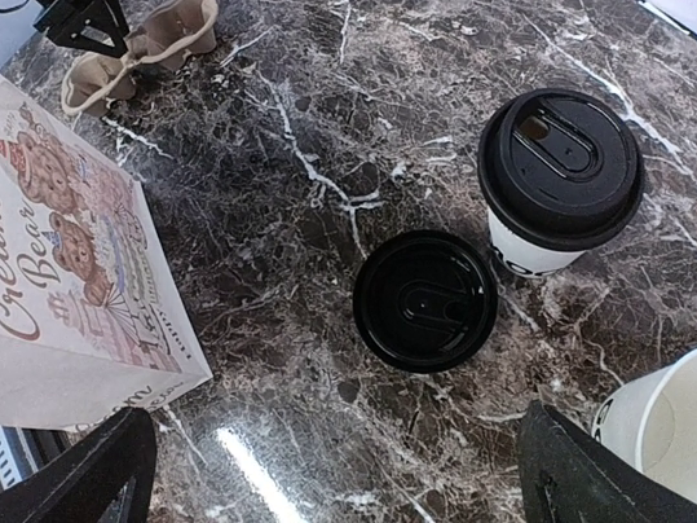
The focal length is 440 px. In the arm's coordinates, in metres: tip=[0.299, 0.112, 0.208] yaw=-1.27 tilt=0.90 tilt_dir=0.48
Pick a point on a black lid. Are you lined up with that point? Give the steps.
Black lid: pixel (426, 302)
Going straight down, the gripper lands at: (403, 416)
Gap right in the picture ≈ 0.020 m
Gap up in the picture ≈ 0.073 m
Picture right, in the arm's axes = (cos(yaw), sin(yaw)) = (cos(-1.27), sin(-1.27)) = (0.296, -0.955)
Picture up, in the arm's axes = (-sin(yaw), cos(yaw)) = (0.955, 0.296)
Move = gap right * picture right + gap up * picture up = 0.020 * (0.296, -0.955) + 0.073 * (0.955, 0.296) = (0.076, 0.003) m
Goal = tip + move = (0.299, 0.112) + (0.076, 0.003) = (0.375, 0.115) m
Distance to move = sqrt(0.076^2 + 0.003^2) = 0.076 m
Lined up (within 0.02 m)? 0.076 >= 0.02, so no
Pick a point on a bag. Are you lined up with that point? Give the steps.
Bag: pixel (64, 329)
Going straight down, the gripper lands at: (403, 416)
Gap right in the picture ≈ -0.147 m
Gap up in the picture ≈ 0.035 m
Picture right, in the arm's axes = (cos(yaw), sin(yaw)) = (cos(-1.27), sin(-1.27)) = (0.296, -0.955)
Picture up, in the arm's axes = (-sin(yaw), cos(yaw)) = (0.955, 0.296)
Move = gap right * picture right + gap up * picture up = -0.147 * (0.296, -0.955) + 0.035 * (0.955, 0.296) = (-0.010, 0.151) m
Goal = tip + move = (0.299, 0.112) + (-0.010, 0.151) = (0.289, 0.263) m
Distance to move = sqrt((-0.010)^2 + 0.151^2) = 0.151 m
Lined up (within 0.02 m)? 0.151 >= 0.02, so no
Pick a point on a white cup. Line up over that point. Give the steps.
White cup: pixel (684, 422)
Going straight down, the gripper lands at: (403, 416)
Gap right in the picture ≈ 0.192 m
Gap up in the picture ≈ -0.030 m
Picture right, in the arm's axes = (cos(yaw), sin(yaw)) = (cos(-1.27), sin(-1.27)) = (0.296, -0.955)
Picture up, in the arm's axes = (-sin(yaw), cos(yaw)) = (0.955, 0.296)
Move = gap right * picture right + gap up * picture up = 0.192 * (0.296, -0.955) + (-0.030) * (0.955, 0.296) = (0.028, -0.192) m
Goal = tip + move = (0.299, 0.112) + (0.028, -0.192) = (0.327, -0.080) m
Distance to move = sqrt(0.028^2 + (-0.192)^2) = 0.194 m
Already lined up (within 0.02 m)? 0.194 >= 0.02, so no
